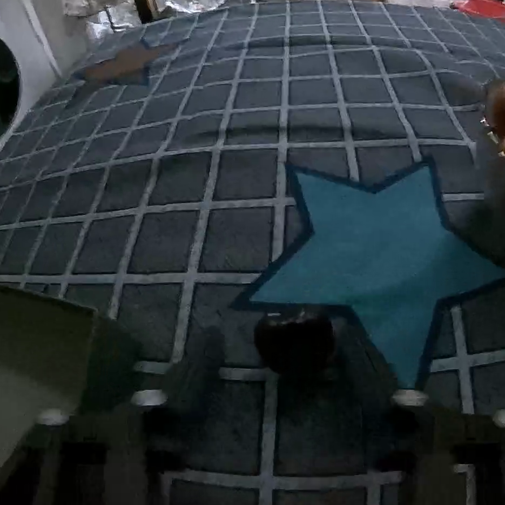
the dark plum at column 296, row 344 depth from viewpoint (inches): 4
width of the dark plum at column 296, row 344 in scene (inches): 1
